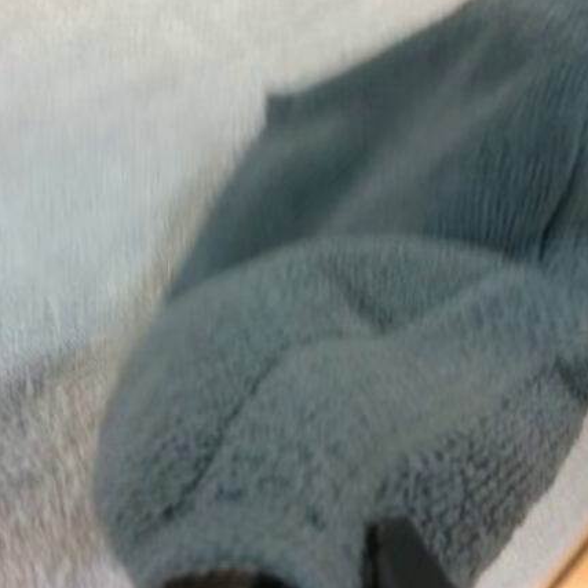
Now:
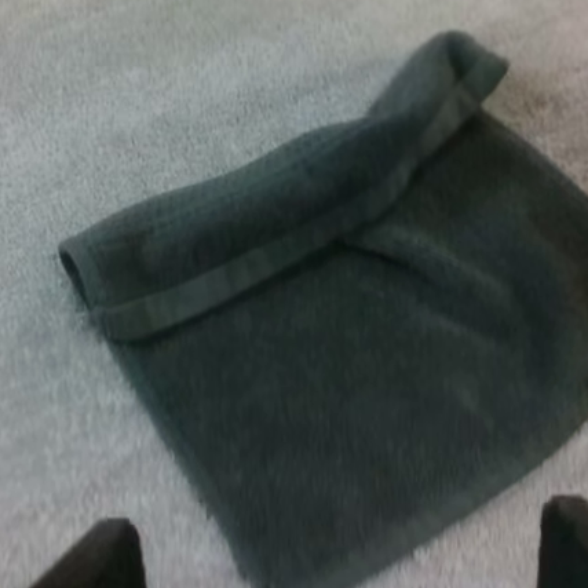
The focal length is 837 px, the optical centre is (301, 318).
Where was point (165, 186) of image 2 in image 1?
out of view
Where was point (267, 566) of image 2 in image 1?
out of view
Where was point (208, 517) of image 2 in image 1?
out of view
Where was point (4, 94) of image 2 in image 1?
out of view
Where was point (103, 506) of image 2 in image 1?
out of view
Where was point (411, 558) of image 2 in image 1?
out of view
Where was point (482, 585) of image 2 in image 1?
out of view
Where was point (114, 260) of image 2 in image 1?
out of view
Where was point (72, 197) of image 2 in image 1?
out of view
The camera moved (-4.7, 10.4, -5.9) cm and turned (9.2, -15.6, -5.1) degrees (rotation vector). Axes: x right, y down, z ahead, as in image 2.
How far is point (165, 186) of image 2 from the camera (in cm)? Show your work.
Same point in image 1: out of view, so can't triangulate
Depth by eye ~ 36.9 cm
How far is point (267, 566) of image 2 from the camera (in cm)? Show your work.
Same point in image 1: out of view, so can't triangulate
Depth by eye ~ 30.8 cm
